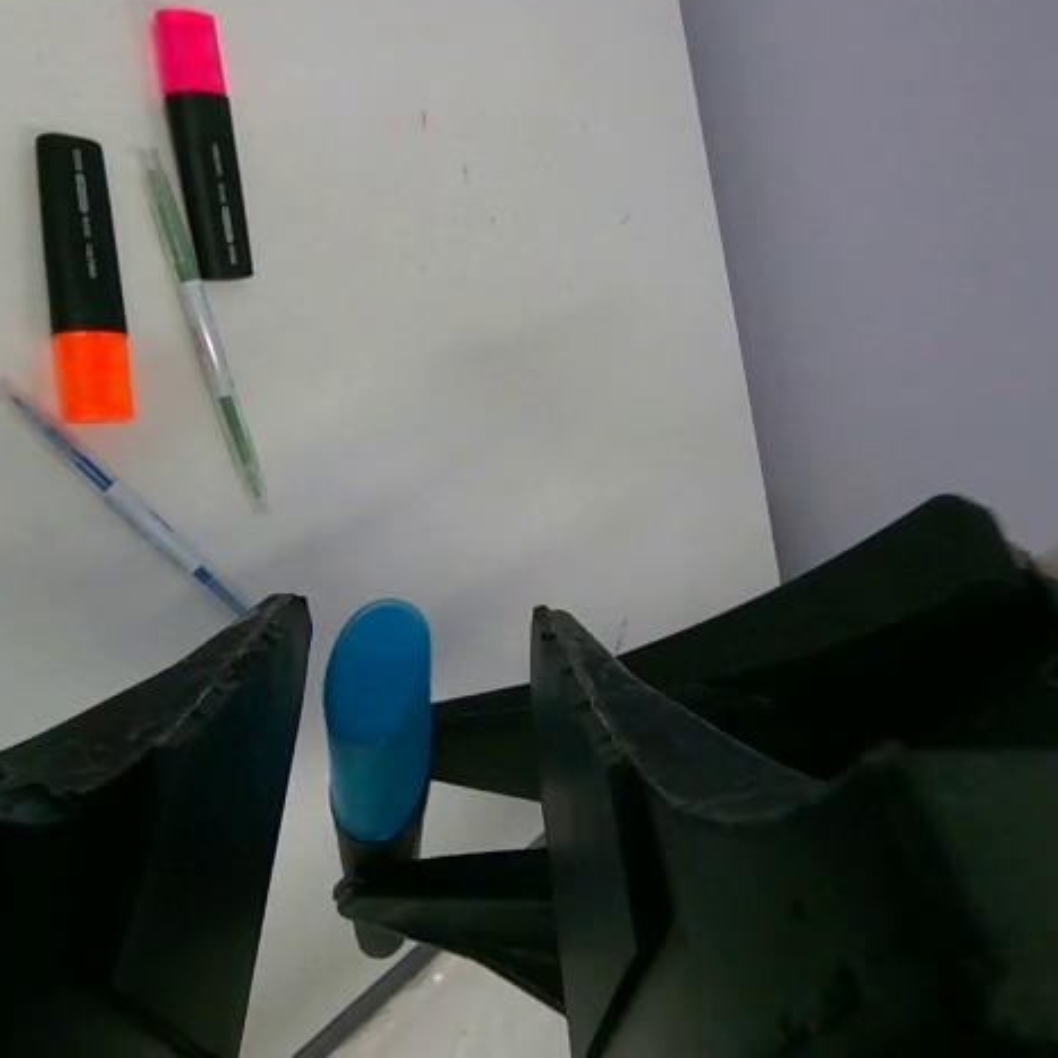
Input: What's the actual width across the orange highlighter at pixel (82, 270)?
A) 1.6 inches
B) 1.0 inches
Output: B
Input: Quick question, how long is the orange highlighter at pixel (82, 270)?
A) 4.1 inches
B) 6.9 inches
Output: A
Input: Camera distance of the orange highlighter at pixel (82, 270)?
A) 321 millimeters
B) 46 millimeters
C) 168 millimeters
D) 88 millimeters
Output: A
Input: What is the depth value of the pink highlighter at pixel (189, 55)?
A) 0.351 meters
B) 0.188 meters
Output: A
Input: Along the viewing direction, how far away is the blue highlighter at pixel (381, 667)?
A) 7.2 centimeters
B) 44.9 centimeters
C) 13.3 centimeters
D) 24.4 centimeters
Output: C
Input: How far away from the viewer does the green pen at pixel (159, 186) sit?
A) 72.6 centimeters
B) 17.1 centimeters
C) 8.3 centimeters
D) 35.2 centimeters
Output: D
